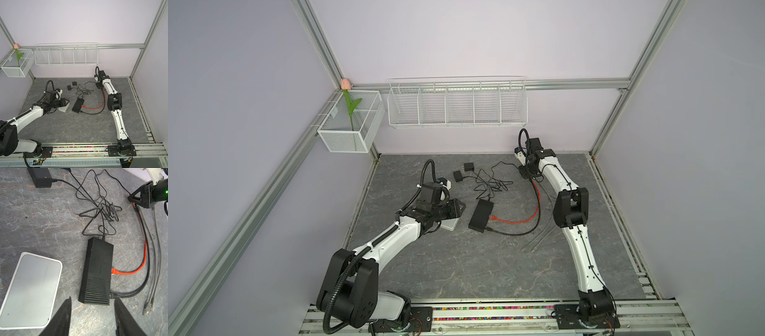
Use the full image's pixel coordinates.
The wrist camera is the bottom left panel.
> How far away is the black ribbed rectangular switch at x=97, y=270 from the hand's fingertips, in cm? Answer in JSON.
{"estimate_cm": 12.5}
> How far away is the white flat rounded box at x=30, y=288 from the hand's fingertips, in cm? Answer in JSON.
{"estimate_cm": 11.4}
